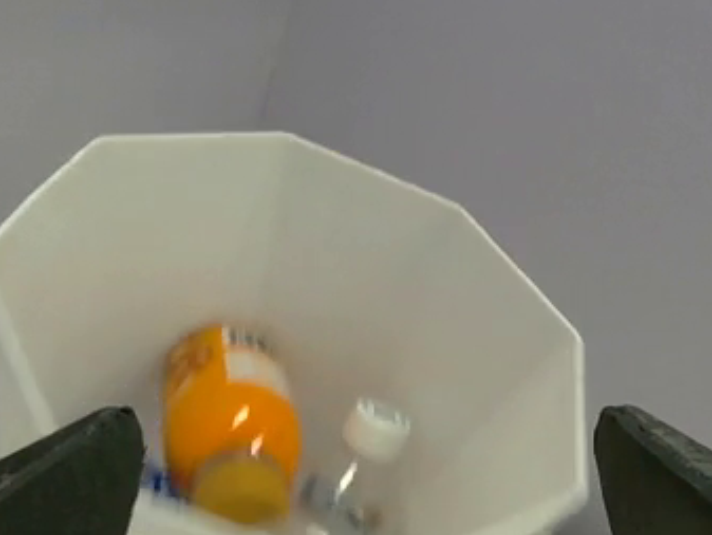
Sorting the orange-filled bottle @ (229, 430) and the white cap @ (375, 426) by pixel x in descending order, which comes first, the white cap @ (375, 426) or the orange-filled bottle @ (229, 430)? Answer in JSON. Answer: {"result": "the white cap"}
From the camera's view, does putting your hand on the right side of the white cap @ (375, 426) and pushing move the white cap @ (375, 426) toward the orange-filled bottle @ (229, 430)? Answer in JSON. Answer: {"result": "yes"}
